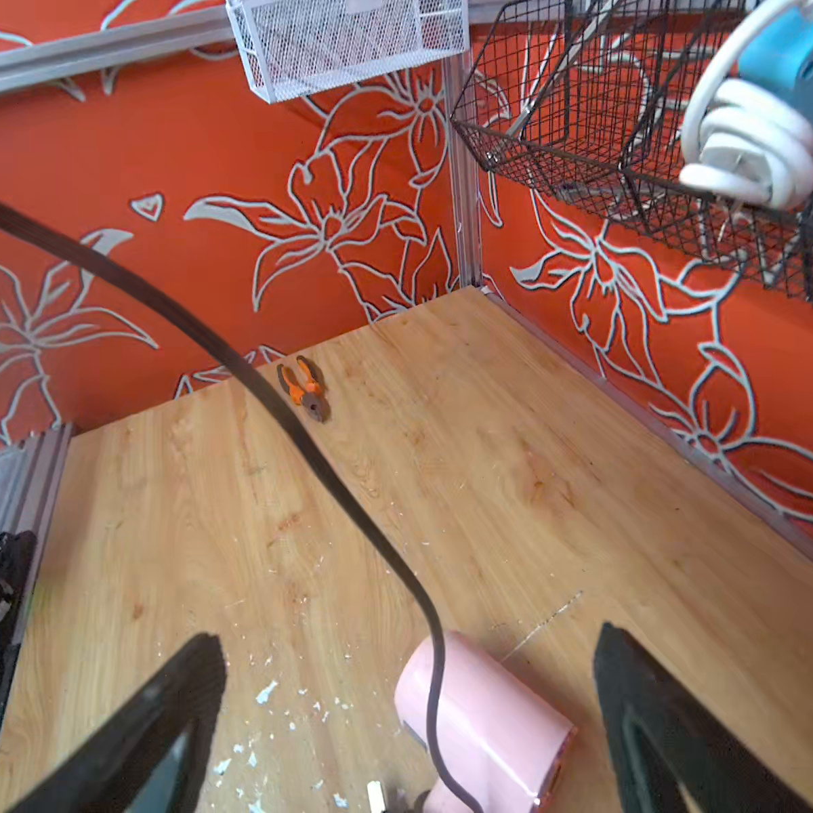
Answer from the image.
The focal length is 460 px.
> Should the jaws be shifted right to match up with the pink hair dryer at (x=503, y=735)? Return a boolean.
True
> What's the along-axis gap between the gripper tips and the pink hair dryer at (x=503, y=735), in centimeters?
10.6
